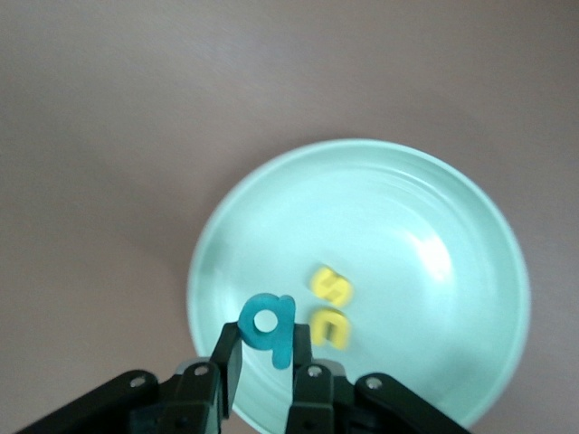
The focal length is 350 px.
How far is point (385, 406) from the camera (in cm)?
9.9
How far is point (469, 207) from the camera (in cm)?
21.1
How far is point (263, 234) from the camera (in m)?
0.225
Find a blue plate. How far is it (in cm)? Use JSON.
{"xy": [374, 212], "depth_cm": 21.9}
